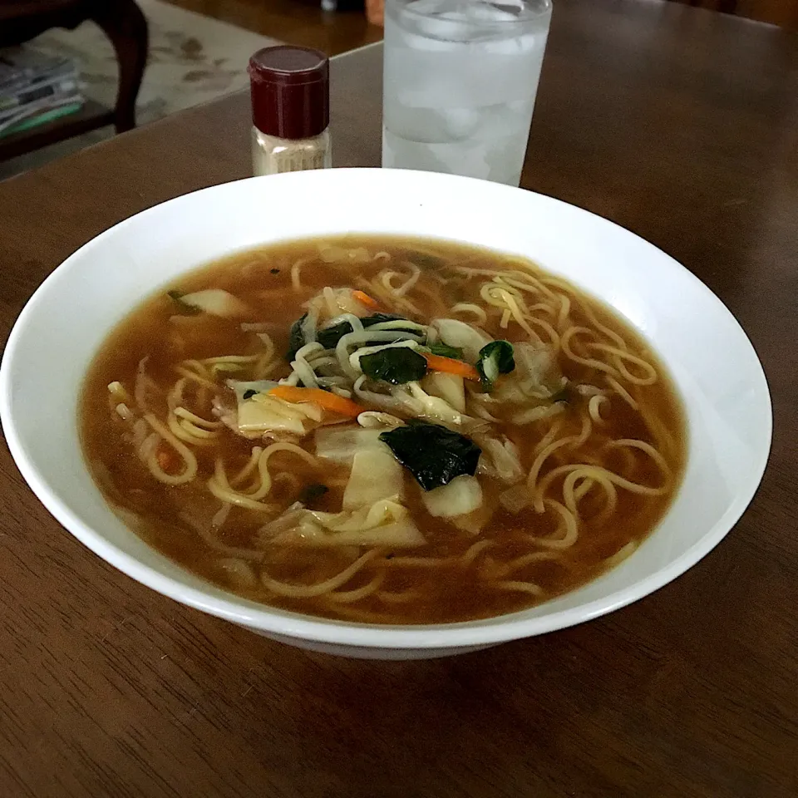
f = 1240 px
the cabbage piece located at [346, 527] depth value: 43.9 centimetres
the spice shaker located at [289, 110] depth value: 56.6 centimetres
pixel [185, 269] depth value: 54.9 centimetres
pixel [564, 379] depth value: 51.6 centimetres
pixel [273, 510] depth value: 44.9 centimetres
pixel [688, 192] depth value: 69.0 centimetres
